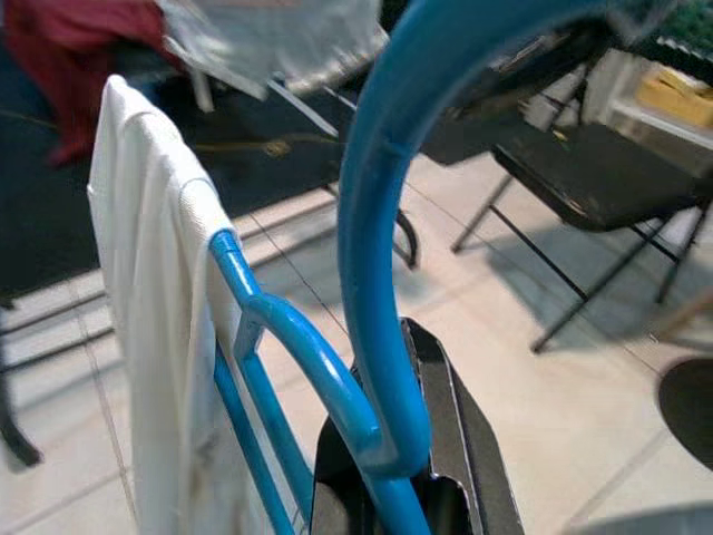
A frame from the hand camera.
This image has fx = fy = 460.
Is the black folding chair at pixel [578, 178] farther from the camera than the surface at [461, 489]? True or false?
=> True
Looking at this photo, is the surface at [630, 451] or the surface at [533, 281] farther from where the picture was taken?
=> surface at [533, 281]
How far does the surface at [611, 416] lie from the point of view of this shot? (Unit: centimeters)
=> 89.1
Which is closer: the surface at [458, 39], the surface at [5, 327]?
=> surface at [458, 39]
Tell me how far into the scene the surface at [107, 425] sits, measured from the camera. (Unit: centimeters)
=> 86.5
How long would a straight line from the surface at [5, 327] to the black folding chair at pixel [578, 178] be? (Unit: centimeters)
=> 129.9
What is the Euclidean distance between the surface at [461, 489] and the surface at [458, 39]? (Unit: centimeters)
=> 5.8
